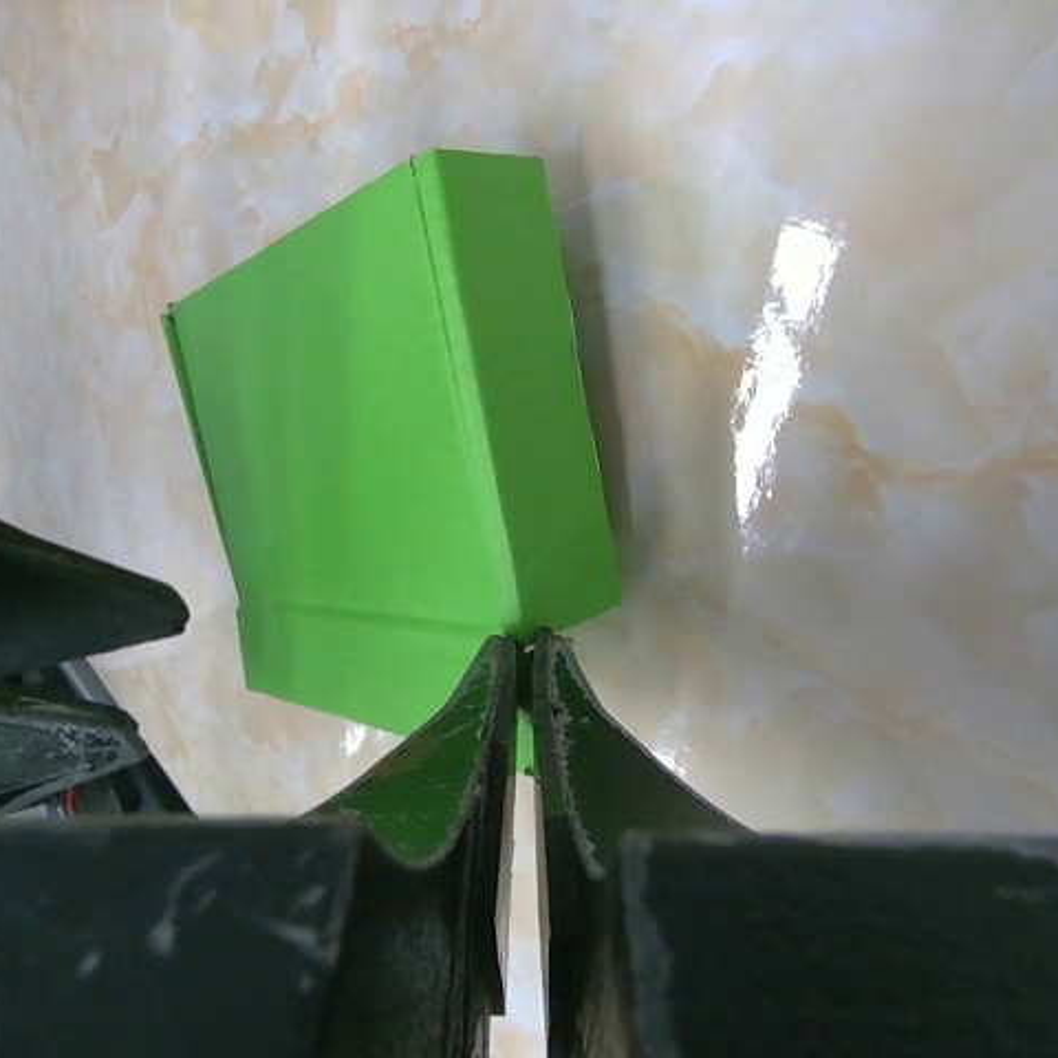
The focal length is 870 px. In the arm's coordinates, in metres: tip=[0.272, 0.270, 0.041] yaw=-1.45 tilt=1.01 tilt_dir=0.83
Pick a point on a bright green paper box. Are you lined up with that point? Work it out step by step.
Bright green paper box: at (378, 369)
Spot straight below the gripper: (637, 622)
Gap right in the picture ≈ -0.029 m
Gap up in the picture ≈ 0.048 m
Picture right, in the arm's axes = (cos(yaw), sin(yaw)) = (cos(-1.45), sin(-1.45)) = (0.121, -0.993)
Picture up, in the arm's axes = (-sin(yaw), cos(yaw)) = (0.993, 0.121)
Move = gap right * picture right + gap up * picture up = -0.029 * (0.121, -0.993) + 0.048 * (0.993, 0.121) = (0.044, 0.035) m
Target = tip + move = (0.272, 0.270) + (0.044, 0.035) = (0.316, 0.305) m
Length of the move = sqrt(0.044^2 + 0.035^2) = 0.056 m
Lined up (within 0.02 m)? 0.056 >= 0.02, so no
